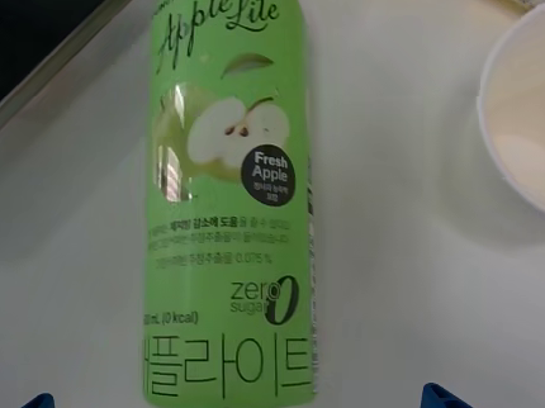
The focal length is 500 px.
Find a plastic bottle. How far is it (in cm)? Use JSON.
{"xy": [230, 183], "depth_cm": 16.3}
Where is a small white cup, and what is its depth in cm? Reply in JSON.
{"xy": [513, 127], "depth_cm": 21.8}
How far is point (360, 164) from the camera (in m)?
0.22
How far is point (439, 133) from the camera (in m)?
0.22
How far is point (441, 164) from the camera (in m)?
0.22
